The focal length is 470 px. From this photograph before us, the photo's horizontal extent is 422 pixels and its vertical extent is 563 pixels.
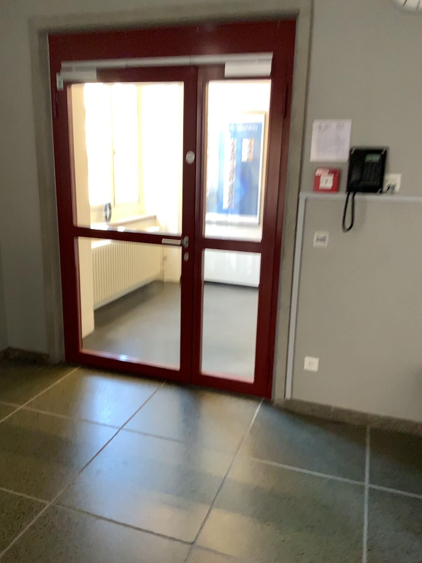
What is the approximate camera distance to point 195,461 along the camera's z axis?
8.28 ft

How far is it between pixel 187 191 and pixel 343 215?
101 cm

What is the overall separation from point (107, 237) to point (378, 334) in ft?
6.24

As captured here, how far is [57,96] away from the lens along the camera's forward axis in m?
3.24

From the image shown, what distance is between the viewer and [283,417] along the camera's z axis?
298 cm

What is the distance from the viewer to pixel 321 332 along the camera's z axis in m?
2.95

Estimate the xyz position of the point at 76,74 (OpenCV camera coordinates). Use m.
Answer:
(-0.90, -1.35, 3.16)

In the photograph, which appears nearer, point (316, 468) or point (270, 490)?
point (270, 490)

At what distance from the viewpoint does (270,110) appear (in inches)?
111

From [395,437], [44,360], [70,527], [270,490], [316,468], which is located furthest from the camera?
[44,360]

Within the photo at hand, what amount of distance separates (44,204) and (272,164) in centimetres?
169

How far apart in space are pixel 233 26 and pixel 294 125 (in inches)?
27.3

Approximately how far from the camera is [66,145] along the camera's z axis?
3379 mm

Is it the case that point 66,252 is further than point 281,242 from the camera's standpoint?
Yes

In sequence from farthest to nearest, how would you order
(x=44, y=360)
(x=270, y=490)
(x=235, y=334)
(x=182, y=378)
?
1. (x=235, y=334)
2. (x=44, y=360)
3. (x=182, y=378)
4. (x=270, y=490)

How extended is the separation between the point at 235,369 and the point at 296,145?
1749 millimetres

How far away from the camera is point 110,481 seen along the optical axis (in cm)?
235

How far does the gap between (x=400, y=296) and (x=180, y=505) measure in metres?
1.67

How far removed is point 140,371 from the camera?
349 cm

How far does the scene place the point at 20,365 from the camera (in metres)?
3.71

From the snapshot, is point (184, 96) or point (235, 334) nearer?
point (184, 96)

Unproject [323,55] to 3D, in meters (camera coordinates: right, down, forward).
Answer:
(0.63, -1.23, 2.61)

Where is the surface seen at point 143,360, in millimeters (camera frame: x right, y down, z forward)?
(-517, 656, 3594)
